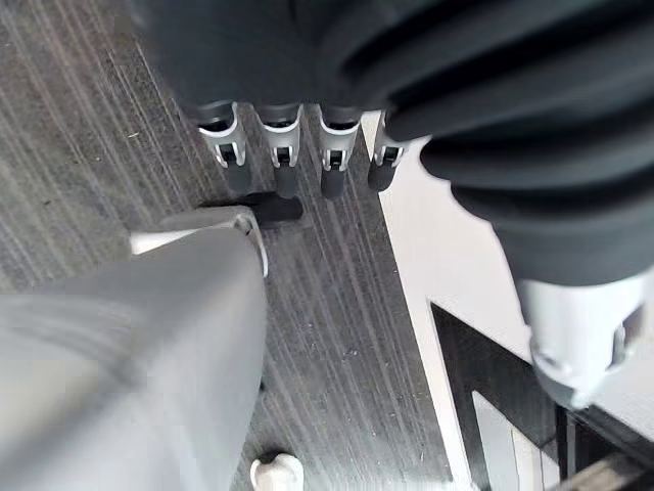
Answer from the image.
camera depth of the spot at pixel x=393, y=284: 72 cm
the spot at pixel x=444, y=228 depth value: 51 cm
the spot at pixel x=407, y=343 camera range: 78 cm
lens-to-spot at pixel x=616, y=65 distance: 4 cm
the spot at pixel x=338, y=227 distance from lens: 66 cm
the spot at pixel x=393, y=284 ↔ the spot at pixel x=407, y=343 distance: 16 cm
